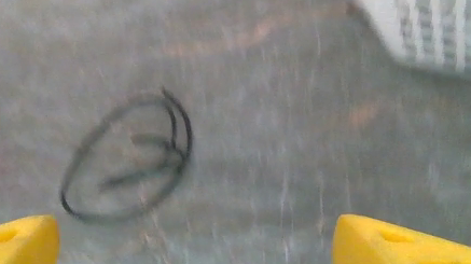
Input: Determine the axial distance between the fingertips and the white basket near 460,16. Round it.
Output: 11 cm
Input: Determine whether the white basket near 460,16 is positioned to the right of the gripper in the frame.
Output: Yes
